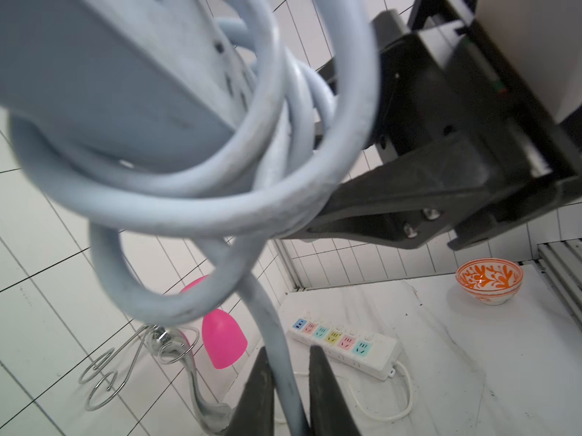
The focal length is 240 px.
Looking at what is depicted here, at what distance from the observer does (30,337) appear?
372 mm

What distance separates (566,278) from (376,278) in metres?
0.42

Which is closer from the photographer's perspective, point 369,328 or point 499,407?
point 499,407

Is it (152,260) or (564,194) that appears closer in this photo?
(564,194)

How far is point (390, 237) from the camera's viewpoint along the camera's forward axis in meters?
0.13

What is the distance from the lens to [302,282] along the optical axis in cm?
94.8

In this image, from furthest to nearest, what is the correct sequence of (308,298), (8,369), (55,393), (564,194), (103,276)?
(308,298)
(55,393)
(8,369)
(564,194)
(103,276)

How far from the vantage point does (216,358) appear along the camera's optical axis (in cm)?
49.6

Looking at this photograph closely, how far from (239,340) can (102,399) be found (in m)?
0.25

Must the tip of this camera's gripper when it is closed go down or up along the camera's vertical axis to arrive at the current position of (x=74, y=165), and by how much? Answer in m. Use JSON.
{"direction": "up", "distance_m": 0.061}

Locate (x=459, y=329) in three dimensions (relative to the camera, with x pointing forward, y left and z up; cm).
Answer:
(50.2, -34.0, -21.2)

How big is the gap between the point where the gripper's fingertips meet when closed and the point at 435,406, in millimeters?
454

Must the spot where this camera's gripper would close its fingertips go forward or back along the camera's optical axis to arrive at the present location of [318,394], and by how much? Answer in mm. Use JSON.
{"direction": "back", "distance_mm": 25}

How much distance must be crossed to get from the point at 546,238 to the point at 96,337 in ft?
3.22

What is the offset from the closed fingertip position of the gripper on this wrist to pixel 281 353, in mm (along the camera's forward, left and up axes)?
(-15, 2, 9)

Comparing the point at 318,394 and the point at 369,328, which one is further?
the point at 369,328

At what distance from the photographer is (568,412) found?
33.2 cm

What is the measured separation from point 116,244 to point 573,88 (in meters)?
0.14

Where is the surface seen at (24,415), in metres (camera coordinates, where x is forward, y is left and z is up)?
(0.351, 0.390, -0.270)

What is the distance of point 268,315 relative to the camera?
77mm

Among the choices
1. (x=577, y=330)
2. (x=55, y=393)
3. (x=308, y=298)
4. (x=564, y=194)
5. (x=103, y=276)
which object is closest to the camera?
(x=103, y=276)

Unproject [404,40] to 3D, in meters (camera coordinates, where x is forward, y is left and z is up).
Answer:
(0.109, -0.050, 0.073)

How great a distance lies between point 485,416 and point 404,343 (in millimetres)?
169

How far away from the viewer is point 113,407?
436 mm

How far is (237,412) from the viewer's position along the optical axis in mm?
65

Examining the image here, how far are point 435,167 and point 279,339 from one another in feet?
0.25

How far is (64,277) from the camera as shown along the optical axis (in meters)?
0.42
